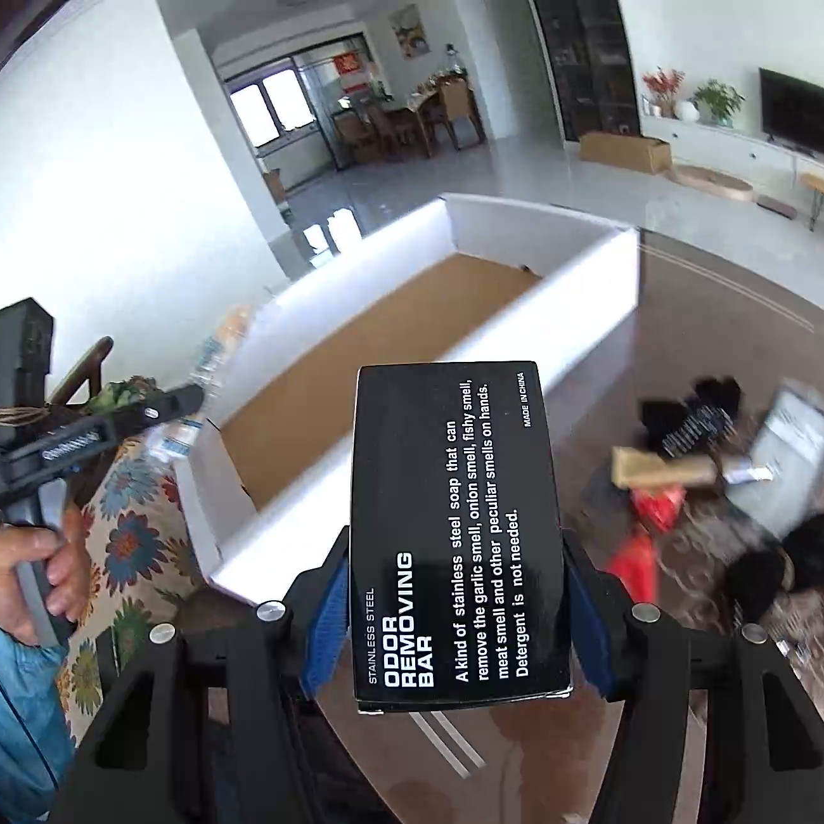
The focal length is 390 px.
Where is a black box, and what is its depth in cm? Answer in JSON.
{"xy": [457, 568], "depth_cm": 9.4}
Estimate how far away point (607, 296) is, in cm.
35.8
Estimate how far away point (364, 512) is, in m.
0.102
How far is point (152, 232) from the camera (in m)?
1.217
